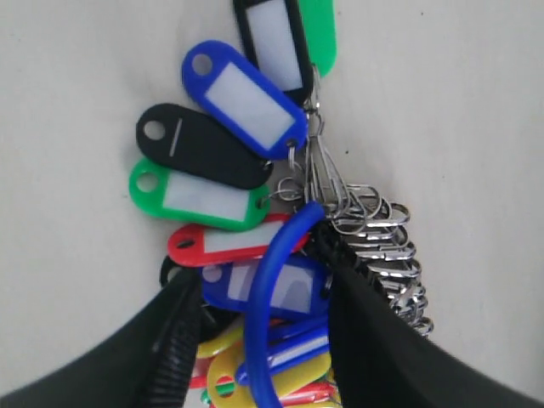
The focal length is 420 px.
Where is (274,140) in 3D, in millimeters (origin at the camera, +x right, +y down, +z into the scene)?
(1, -14, 129)

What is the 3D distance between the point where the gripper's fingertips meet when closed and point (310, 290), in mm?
20

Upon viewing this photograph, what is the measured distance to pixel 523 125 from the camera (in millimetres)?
187

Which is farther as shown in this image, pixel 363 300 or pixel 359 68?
pixel 359 68

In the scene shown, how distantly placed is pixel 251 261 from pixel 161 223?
0.04 m

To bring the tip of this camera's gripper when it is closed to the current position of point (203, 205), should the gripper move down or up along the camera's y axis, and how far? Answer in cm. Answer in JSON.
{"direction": "up", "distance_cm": 2.6}

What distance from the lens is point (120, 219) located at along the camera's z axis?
14.3cm

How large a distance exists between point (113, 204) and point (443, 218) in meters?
0.13

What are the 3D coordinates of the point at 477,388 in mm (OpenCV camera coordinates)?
(32, 31, 65)

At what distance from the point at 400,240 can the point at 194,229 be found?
0.237 feet

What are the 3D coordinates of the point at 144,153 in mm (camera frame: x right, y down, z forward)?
(-38, -10, 126)

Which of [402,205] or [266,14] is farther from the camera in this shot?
[402,205]

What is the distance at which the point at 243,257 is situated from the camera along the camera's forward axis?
0.431 feet

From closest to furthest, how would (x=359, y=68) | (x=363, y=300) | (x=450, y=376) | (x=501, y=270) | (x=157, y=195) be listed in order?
(x=450, y=376), (x=363, y=300), (x=157, y=195), (x=359, y=68), (x=501, y=270)

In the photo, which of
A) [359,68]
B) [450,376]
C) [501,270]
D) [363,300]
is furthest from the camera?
[501,270]

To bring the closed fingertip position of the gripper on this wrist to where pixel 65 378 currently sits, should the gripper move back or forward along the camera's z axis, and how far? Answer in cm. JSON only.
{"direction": "back", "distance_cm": 5.5}

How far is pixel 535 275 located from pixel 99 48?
0.703 feet

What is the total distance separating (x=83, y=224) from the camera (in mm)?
140

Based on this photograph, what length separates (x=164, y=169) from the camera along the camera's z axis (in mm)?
129

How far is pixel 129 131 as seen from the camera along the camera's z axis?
0.454 ft

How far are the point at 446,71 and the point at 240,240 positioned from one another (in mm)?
109

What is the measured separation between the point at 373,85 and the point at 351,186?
4.0cm

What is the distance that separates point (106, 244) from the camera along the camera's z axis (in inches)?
5.61

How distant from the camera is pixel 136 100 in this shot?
13.8 centimetres

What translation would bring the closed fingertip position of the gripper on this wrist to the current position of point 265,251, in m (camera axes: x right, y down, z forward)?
(-0.001, -0.012, 0.008)

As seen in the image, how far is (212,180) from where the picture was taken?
0.13m
